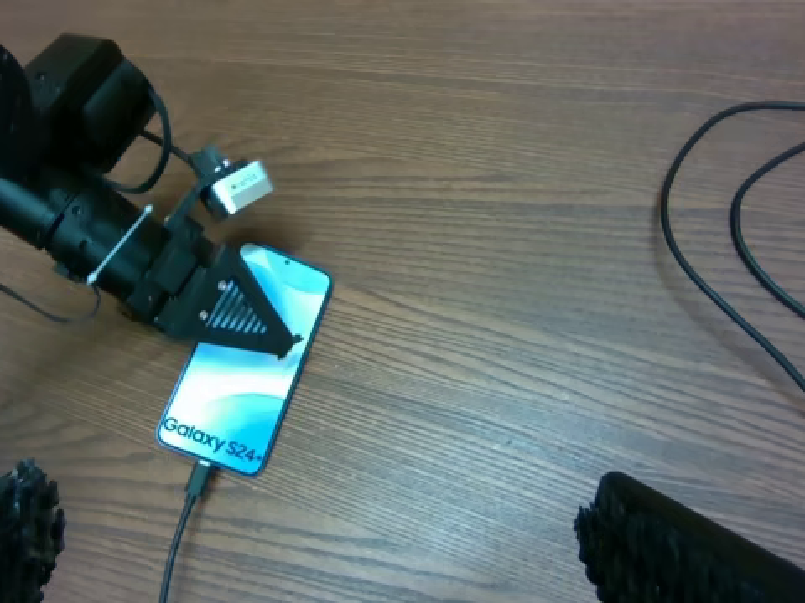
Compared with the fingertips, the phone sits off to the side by 75 mm to the left.
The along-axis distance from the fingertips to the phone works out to 240 mm.
